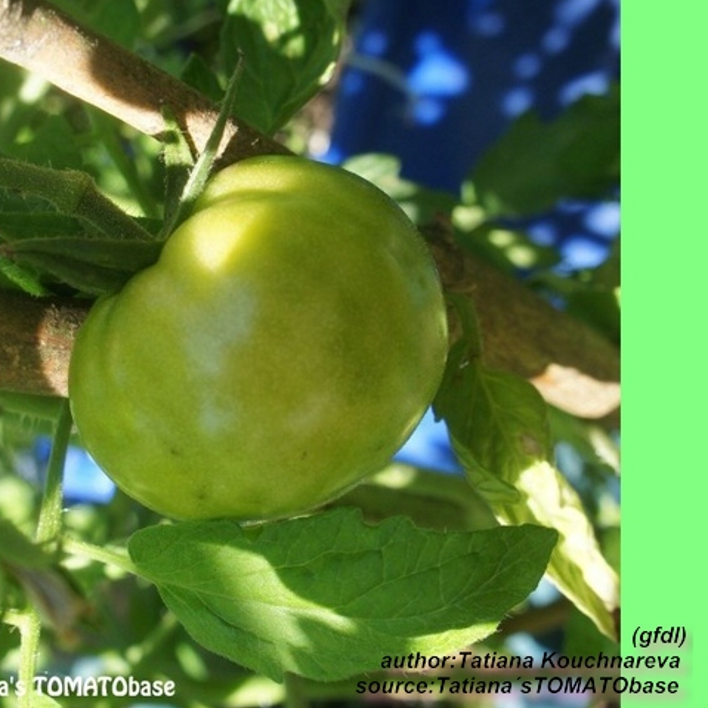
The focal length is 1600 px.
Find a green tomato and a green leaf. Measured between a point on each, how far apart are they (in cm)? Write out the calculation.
Green tomato: at (265, 349), depth ≈ 28.6 cm
Green leaf: at (336, 587), depth ≈ 30.3 cm
Offset across the image ≈ 4.7 cm
Depth offset = 30.3 - 28.6 = 1.7 cm
Total distance = sqrt(offset across the image^2 + depth offset^2) = sqrt(4.7^2 + 1.7^2) = 5.0 cm
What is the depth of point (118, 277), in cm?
30.0
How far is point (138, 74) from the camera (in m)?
0.33
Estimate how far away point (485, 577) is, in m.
0.30
